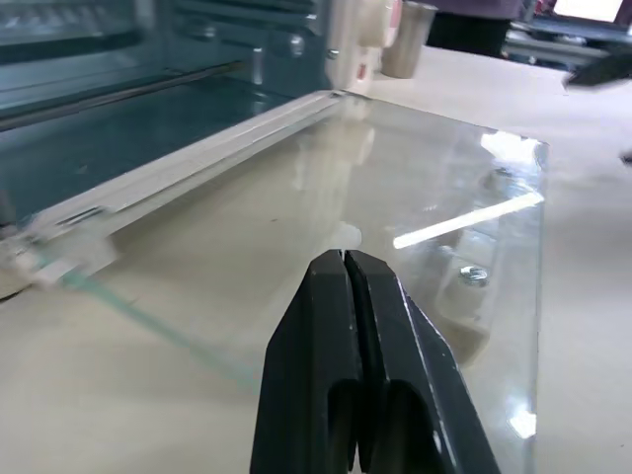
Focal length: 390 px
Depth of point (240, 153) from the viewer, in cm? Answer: ~22.1cm.
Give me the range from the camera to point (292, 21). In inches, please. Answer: ~12.6in.
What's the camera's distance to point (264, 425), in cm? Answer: ~5.8cm.
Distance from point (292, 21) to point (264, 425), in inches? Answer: ~13.2in.
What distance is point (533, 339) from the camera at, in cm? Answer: ~17.1cm.
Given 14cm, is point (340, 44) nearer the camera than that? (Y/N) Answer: N.
